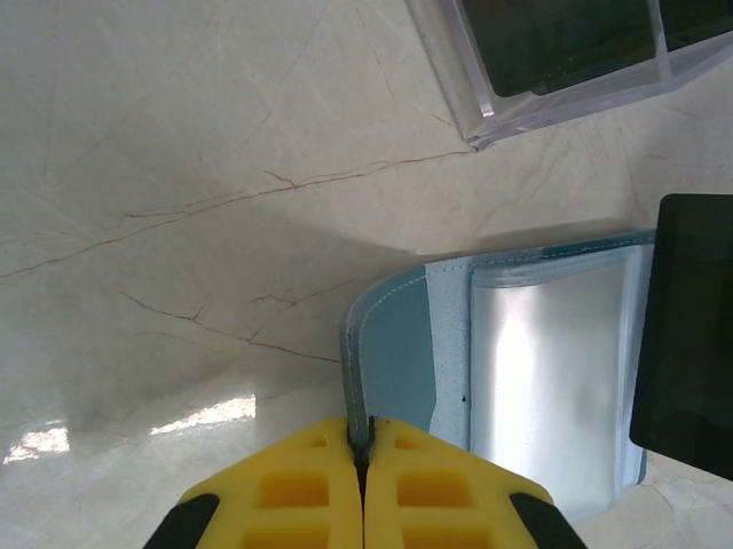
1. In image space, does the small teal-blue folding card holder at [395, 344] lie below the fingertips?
No.
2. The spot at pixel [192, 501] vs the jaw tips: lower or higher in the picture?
The spot at pixel [192, 501] is lower in the picture.
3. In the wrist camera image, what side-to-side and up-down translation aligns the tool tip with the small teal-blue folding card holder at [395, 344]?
About 0.9 cm right and 0.2 cm up.
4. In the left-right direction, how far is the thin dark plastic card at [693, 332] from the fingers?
10.1 cm right, approximately.
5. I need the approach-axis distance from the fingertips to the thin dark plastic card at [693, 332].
Roughly 4.6 cm.
